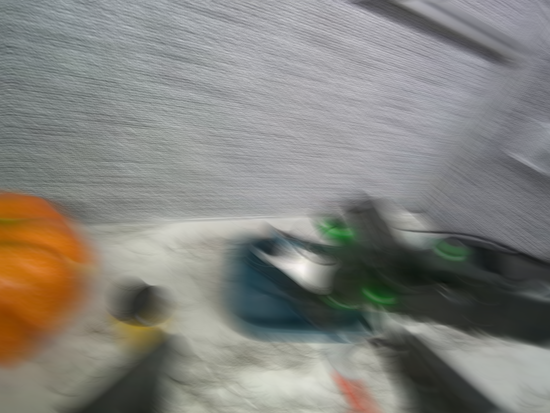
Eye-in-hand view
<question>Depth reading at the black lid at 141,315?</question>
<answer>About 26cm.</answer>
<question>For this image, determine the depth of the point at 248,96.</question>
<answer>I'd estimate 46cm.</answer>
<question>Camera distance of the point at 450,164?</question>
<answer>It's roughly 73cm from the lens.</answer>
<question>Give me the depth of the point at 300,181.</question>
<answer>The depth is 61cm.</answer>
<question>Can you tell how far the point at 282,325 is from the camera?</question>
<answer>Roughly 38cm.</answer>
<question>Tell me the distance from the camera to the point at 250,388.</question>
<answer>I'd estimate 31cm.</answer>
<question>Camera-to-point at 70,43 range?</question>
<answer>It's roughly 34cm from the lens.</answer>
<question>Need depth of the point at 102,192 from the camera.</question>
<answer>46cm from the camera.</answer>
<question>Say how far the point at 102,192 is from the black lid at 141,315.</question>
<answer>Somewhere around 31cm.</answer>
